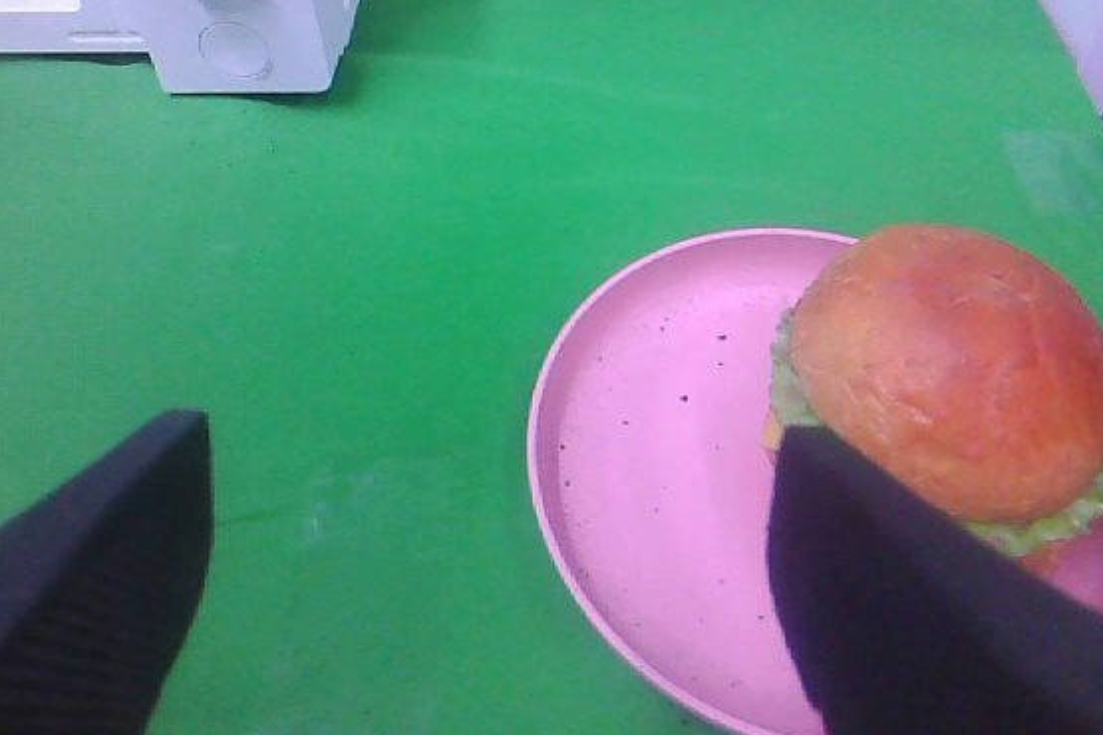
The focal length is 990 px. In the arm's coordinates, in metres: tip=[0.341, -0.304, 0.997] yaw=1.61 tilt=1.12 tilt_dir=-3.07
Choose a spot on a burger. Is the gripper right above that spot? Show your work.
Burger: at (948, 374)
Spot straight below the gripper: below the picture
Error right in the picture ≈ 0.134 m
Error up in the picture ≈ 0.118 m
Picture right, in the arm's axes = (cos(yaw), sin(yaw)) = (cos(1.61), sin(1.61)) = (-0.039, 0.999)
Picture up, in the arm's axes = (-sin(yaw), cos(yaw)) = (-0.999, -0.039)
Move = error right * picture right + error up * picture up = 0.134 * (-0.039, 0.999) + 0.118 * (-0.999, -0.039) = (-0.123, 0.129) m
Target = tip + move = (0.341, -0.304) + (-0.123, 0.129) = (0.218, -0.175) m
Length of the move = sqrt((-0.123)^2 + 0.129^2) = 0.178 m
Lined up (within 0.02 m)? 0.178 >= 0.02, so no
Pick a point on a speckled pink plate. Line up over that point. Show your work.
Speckled pink plate: at (660, 483)
Spot straight below the gripper: below the picture
Error right in the picture ≈ 0.052 m
Error up in the picture ≈ 0.129 m
Picture right, in the arm's axes = (cos(yaw), sin(yaw)) = (cos(1.61), sin(1.61)) = (-0.039, 0.999)
Picture up, in the arm's axes = (-sin(yaw), cos(yaw)) = (-0.999, -0.039)
Move = error right * picture right + error up * picture up = 0.052 * (-0.039, 0.999) + 0.129 * (-0.999, -0.039) = (-0.131, 0.047) m
Target = tip + move = (0.341, -0.304) + (-0.131, 0.047) = (0.210, -0.257) m
Length of the move = sqrt((-0.131)^2 + 0.047^2) = 0.139 m
Lined up before the move (within 0.02 m)? 0.139 >= 0.02, so no
